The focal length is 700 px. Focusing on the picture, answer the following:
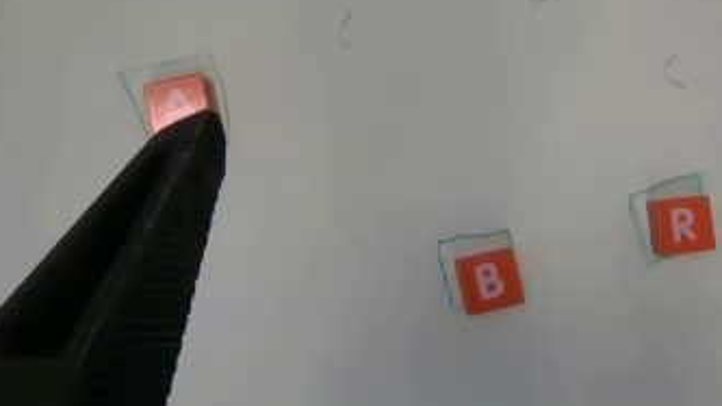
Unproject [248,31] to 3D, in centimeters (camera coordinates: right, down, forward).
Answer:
(-6.0, -9.2, 37.9)

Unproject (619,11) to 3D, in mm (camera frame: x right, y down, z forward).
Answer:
(146, -107, 378)

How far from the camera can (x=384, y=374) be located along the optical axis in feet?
1.210

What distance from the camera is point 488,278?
0.357 meters

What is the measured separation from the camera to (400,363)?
1.211 ft

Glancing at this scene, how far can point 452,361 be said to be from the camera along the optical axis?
36.9 centimetres

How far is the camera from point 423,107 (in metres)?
0.376

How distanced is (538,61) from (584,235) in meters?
0.098

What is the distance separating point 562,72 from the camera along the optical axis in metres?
0.376

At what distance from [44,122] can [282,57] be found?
0.127 m

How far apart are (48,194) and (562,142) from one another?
272 mm

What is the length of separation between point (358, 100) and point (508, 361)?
0.159 m

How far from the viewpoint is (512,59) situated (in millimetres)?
377

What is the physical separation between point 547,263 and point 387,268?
8.6 centimetres

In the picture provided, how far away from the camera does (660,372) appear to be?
36.8 centimetres

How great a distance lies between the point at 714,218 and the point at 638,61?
9.7cm

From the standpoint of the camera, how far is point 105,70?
1.242 ft

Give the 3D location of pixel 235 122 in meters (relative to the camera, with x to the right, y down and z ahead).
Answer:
(-0.065, -0.043, 0.376)
